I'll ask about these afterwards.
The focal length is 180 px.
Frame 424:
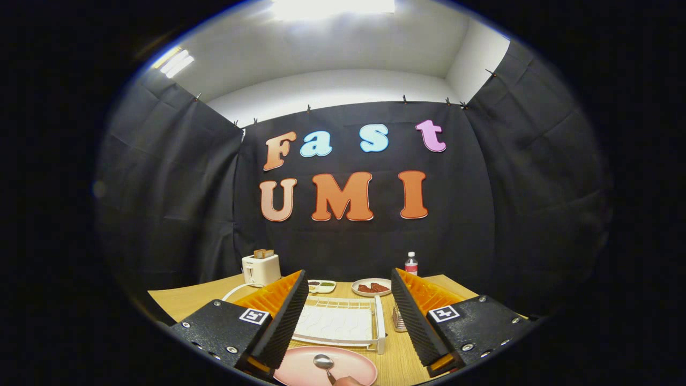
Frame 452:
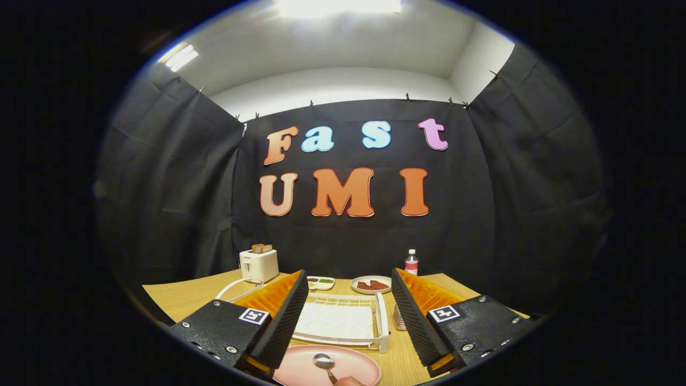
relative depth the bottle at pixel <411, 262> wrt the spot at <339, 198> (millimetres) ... -267
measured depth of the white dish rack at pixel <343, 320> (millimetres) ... 390
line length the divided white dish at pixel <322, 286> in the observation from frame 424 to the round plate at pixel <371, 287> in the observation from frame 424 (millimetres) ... 231
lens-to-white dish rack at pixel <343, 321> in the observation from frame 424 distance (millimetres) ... 408
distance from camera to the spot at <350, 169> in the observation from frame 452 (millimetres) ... 994
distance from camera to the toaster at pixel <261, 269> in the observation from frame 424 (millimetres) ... 622
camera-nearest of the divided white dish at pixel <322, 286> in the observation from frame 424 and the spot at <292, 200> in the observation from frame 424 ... divided white dish at pixel <322, 286> in the observation from frame 424
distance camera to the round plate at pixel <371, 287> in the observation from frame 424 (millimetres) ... 729
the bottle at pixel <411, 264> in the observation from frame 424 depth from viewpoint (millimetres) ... 708
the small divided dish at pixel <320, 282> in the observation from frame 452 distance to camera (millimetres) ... 747
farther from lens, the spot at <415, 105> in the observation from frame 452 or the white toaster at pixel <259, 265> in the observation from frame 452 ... spot at <415, 105> in the observation from frame 452
